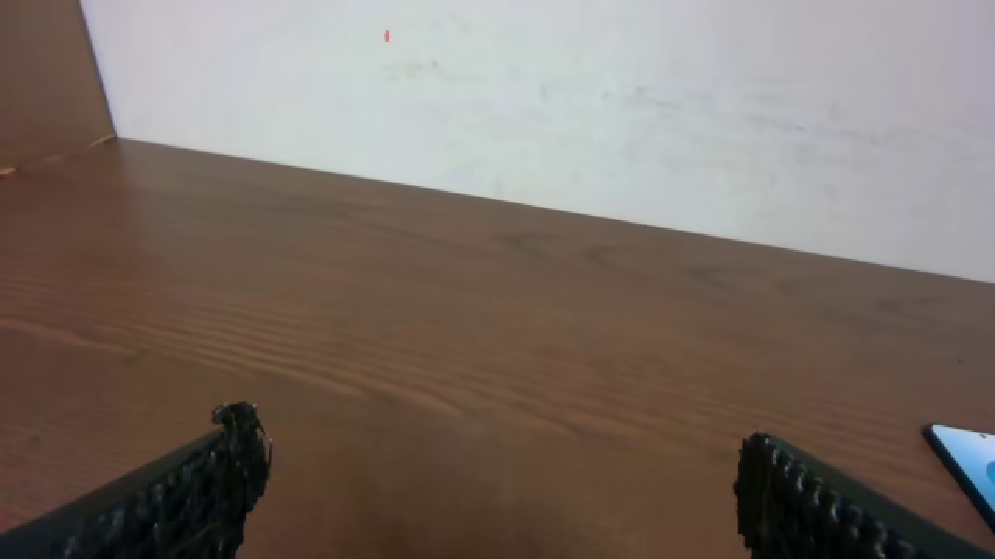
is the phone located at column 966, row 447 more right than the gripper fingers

yes

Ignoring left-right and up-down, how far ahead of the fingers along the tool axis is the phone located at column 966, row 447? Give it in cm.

roughly 18.4 cm

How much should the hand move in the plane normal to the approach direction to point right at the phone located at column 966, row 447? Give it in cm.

right 31.5 cm / down 17.9 cm

